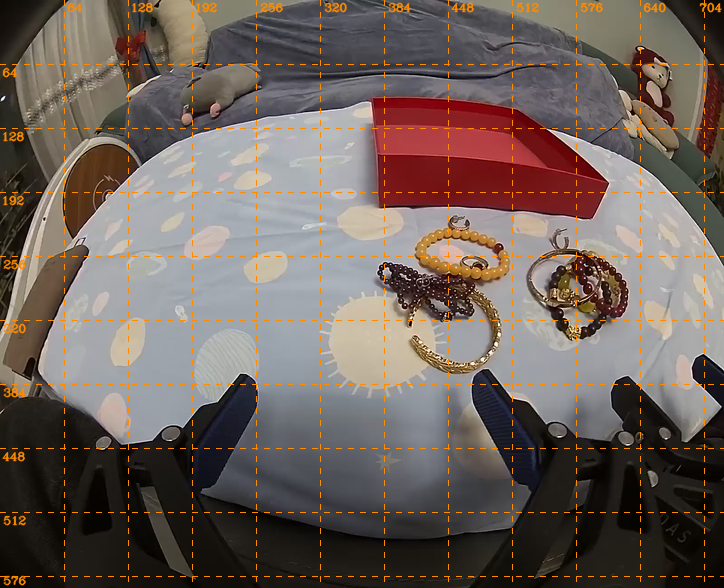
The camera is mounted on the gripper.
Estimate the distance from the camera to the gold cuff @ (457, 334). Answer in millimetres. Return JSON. {"answer_mm": 156}
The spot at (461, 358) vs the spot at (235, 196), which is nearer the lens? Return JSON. {"answer": "spot at (461, 358)"}
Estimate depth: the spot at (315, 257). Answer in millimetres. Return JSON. {"answer_mm": 201}
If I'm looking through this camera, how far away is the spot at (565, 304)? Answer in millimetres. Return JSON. {"answer_mm": 149}
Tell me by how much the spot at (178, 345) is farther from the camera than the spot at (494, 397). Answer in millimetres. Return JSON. {"answer_mm": 69}
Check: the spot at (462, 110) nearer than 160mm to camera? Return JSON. {"answer": false}
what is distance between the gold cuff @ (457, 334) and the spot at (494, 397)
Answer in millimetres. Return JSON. {"answer_mm": 67}
